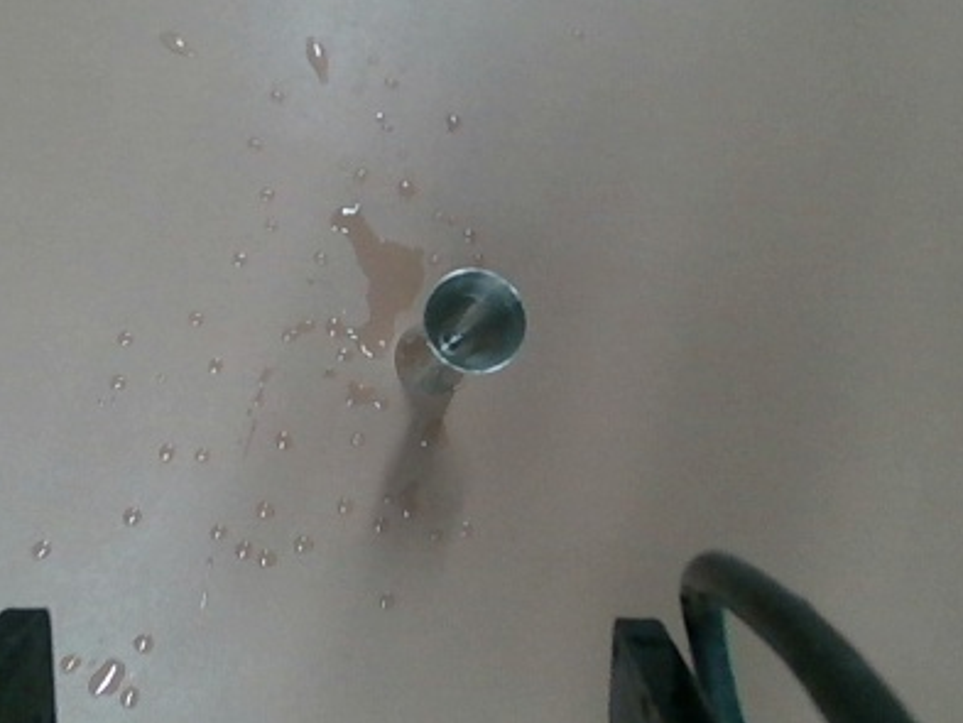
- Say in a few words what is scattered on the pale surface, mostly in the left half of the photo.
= Drops of clear liquid
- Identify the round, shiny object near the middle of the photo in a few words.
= A small metal cup
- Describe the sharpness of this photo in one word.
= Soft
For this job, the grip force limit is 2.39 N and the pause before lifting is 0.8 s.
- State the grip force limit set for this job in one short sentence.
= The grip force limit is 2.39 N.
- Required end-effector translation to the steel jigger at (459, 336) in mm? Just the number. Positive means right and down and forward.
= (41, -22, 284)
